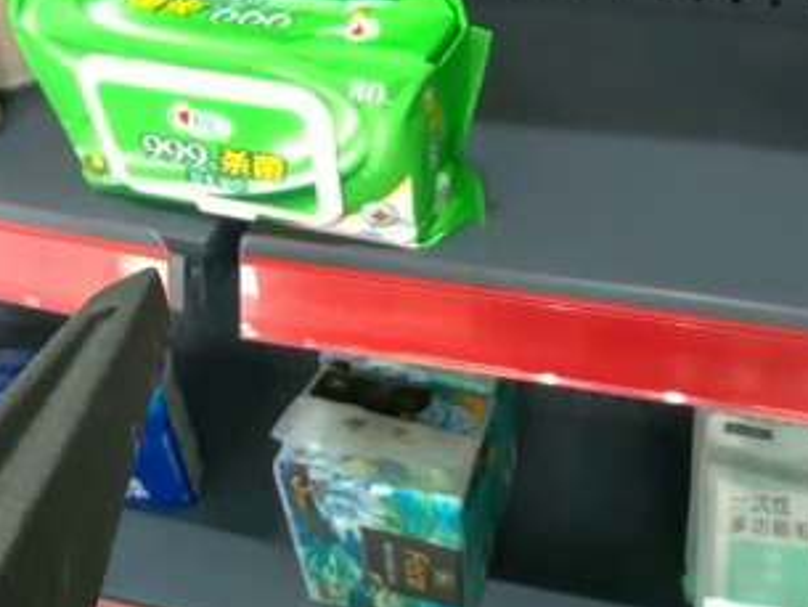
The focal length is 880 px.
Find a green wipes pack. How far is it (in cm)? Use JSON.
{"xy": [258, 80], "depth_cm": 34.6}
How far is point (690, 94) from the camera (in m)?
0.51
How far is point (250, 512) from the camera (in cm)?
77.7
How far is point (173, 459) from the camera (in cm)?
73.6
